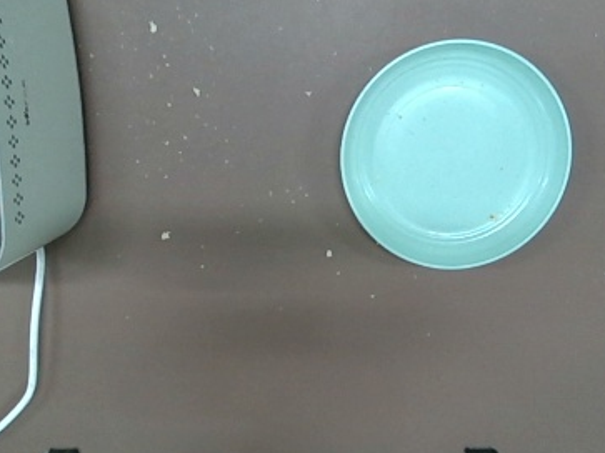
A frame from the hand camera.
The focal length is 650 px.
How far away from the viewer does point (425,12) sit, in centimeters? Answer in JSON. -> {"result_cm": 54.6}
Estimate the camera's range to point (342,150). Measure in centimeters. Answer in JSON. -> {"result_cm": 55.4}
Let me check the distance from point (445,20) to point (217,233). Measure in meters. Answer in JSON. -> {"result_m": 0.276}
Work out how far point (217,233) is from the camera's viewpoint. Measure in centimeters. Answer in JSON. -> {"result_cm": 59.6}
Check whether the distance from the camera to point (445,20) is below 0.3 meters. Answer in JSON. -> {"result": false}
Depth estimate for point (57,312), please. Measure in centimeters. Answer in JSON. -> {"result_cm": 61.9}
